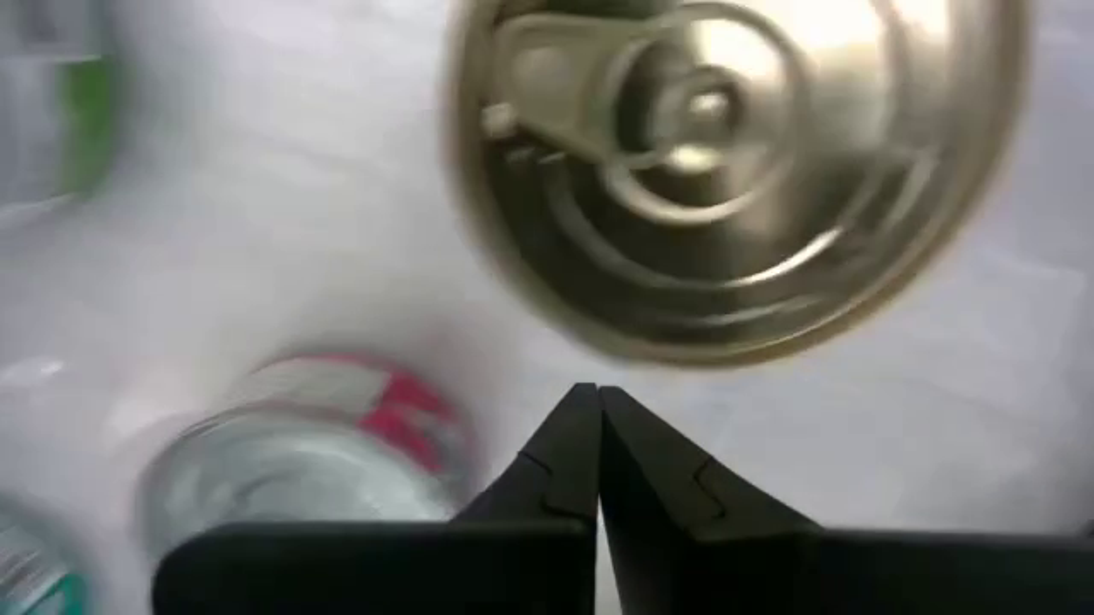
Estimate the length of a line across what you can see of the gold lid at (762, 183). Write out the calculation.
Actual span ≈ 12.6 cm
Edge pixels: (458, 183), (985, 183)
Span in the image = 985 − 458 = 527 px
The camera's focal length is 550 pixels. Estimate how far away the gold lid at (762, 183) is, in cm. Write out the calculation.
Depth = focal length × actual span ÷ span in the image = 550 × 12.6 ÷ 527 = 13.1 cm
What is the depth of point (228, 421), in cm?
13.4
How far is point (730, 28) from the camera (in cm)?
11.7
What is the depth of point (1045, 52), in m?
0.12
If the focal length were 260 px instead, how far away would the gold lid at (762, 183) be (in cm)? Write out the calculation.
Depth = focal length × actual span ÷ span in the image = 260 × 12.6 ÷ 527 = 6.2 cm
